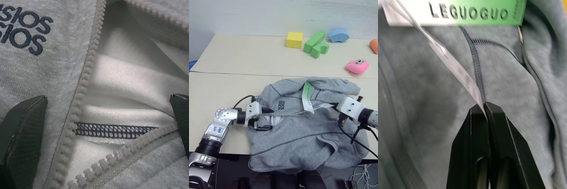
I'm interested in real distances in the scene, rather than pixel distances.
Operator: Tell me the distance between point 80,186 and point 100,22.
Robot: 83 millimetres
Operator: between point 164,175 and point 100,22 which is further from camera
Robot: Point 100,22
Operator: Which is more close to camera, point 59,16 or point 80,186?
Robot: Point 80,186
Operator: is the camera less than 200 millimetres away from point 35,87
Reply YES or NO.
Robot: YES
Operator: camera to point 65,159 distance pls
Robot: 85 millimetres
Operator: Work out how far point 50,93 is from the camera's viewpoint.
Robot: 101 millimetres
Operator: How far are point 164,175 and point 50,93 from each other?
Robot: 63 millimetres
